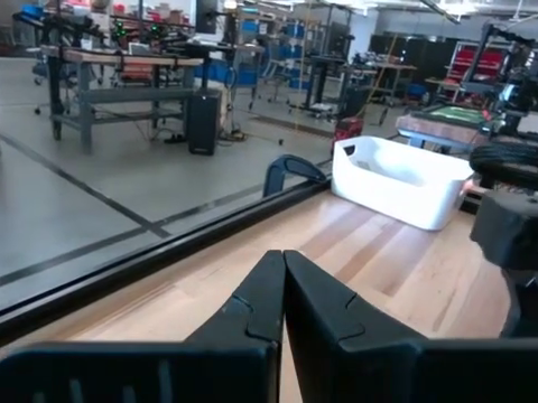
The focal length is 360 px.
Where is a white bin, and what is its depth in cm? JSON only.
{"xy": [381, 180], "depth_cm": 52.2}
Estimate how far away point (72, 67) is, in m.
3.696
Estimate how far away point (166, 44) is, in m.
3.838
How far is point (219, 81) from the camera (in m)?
4.764
